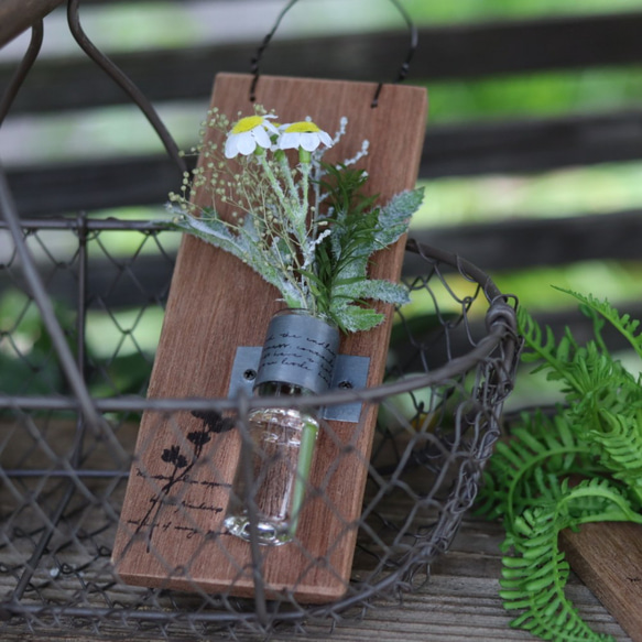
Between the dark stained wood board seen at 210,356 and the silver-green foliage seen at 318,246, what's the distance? 59 millimetres
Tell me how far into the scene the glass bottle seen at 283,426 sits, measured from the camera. 443 millimetres
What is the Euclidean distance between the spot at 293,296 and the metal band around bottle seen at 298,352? 30 millimetres
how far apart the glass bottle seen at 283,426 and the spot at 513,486 98 millimetres
